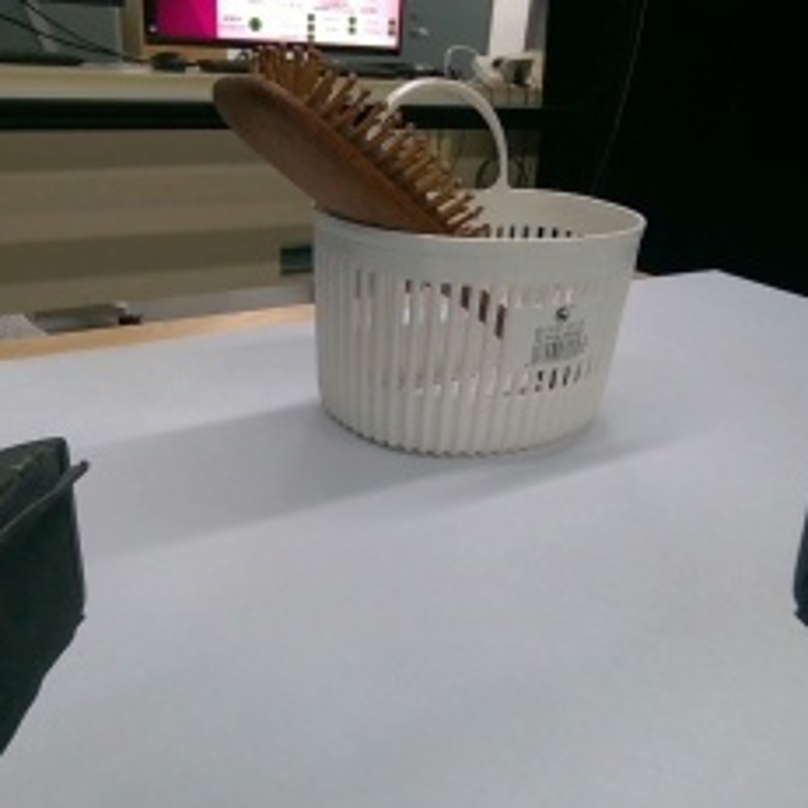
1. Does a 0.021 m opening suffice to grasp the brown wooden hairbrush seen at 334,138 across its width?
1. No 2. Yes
1.
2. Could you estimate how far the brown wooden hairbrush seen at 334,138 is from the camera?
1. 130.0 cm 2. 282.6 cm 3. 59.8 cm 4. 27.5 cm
4.
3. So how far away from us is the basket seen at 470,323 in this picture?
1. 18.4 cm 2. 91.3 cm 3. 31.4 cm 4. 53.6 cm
3.
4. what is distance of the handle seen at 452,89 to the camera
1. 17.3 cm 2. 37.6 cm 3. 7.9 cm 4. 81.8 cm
2.
